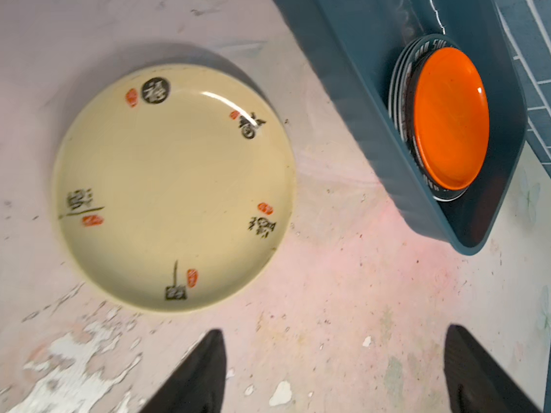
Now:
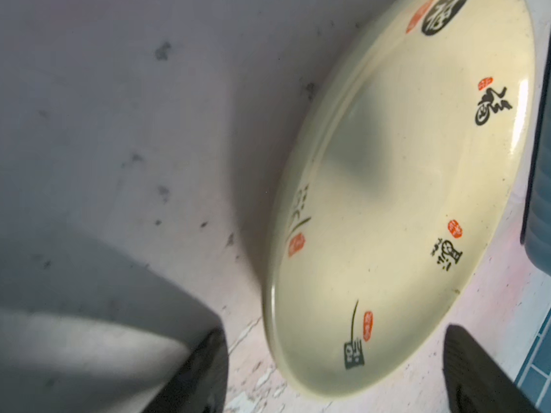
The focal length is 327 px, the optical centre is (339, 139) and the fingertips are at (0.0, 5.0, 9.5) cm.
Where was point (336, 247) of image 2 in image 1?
[135, 222]
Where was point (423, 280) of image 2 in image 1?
[244, 247]
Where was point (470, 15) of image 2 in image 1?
[182, 87]
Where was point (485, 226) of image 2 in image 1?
[287, 200]
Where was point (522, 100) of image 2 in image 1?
[272, 115]
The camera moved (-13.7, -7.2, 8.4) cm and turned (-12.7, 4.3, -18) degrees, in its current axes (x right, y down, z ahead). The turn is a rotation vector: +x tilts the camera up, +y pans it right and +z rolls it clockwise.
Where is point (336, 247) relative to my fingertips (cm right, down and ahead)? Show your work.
In image 1: (135, 222)
Lens distortion: small
Without the rotation = (135, 222) rotated by (12.7, -4.3, 18) degrees = (96, 78)
Disparity in x = 96 - 336 = -240 px
Pixels from centre = 96 - 339 = -243 px
Depth = (focal length · move right - pixels from centre · move ahead) / disparity = (327 · (-13.7) - (-243) · 8.4) / (-240) = (-4479.9 - (-2041.2)) / (-240) = -2438.7 / (-240) = 10.2 cm
Right of the camera ≈ -0.1 cm
Down from the camera ≈ 3.2 cm
Offset = (right, down, depth) - fingertips = (-0.1, 3.2, 10.2) - (0.0, 5.0, 9.5) = (-0.1, -1.8, 0.7) cm
Is that point where the fingertips would close? maybe
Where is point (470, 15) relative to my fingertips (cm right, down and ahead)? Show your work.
In image 1: (182, 87)
Lens distortion: small
Without the rotation = (182, 87) rotated by (12.7, -4.3, 18) degrees = (176, -52)
Disparity in x = 176 - 470 = -294 px
Pixels from centre = 176 - 339 = -163 px
Depth = (focal length · move right - pixels from centre · move ahead) / disparity = (327 · (-13.7) - (-163) · 8.4) / (-294) = (-4479.9 - (-1369.2)) / (-294) = -3110.7 / (-294) = 10.6 cm
Right of the camera ≈ 4.3 cm
Down from the camera ≈ -3.8 cm
Offset = (right, down, depth) - fingertips = (4.3, -3.8, 10.6) - (0.0, 5.0, 9.5) = (4.3, -8.8, 1.1) cm
Is that point where the fingertips would close? no
